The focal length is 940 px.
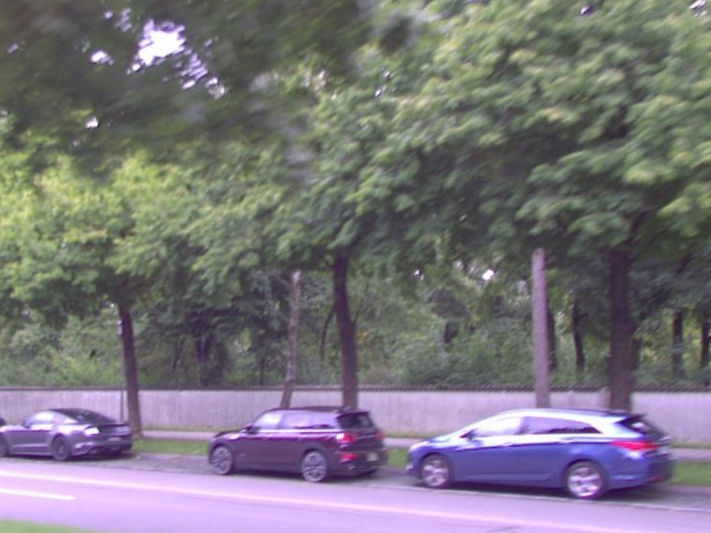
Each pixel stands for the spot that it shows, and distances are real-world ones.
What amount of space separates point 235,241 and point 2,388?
34894mm

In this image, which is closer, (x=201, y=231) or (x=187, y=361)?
(x=201, y=231)

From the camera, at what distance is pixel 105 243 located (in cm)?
2494

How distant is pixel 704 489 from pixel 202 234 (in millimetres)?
11100

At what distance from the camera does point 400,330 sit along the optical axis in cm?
4464

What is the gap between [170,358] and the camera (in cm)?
5002

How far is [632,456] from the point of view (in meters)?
15.4

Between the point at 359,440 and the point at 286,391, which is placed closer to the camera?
the point at 359,440

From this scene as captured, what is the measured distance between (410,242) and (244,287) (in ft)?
18.2

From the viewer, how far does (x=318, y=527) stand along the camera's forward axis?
11190 mm

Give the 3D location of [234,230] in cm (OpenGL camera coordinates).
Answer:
(-260, 75, -2005)

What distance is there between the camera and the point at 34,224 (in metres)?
23.9

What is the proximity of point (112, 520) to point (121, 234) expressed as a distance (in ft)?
49.7

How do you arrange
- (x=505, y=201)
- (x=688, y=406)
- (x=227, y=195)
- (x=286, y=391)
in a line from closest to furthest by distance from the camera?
(x=505, y=201)
(x=227, y=195)
(x=688, y=406)
(x=286, y=391)

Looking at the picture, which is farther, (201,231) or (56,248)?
(56,248)

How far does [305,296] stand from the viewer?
134ft

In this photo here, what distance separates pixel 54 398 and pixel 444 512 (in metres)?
37.0

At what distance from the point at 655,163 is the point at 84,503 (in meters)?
10.3

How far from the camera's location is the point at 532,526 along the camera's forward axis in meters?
11.9

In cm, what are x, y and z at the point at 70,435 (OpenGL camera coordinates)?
(-736, -419, -2330)

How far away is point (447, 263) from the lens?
25046 millimetres

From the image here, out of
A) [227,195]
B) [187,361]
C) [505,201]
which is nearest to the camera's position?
[505,201]

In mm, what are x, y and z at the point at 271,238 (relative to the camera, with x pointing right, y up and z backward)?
(-1920, 607, -21185)
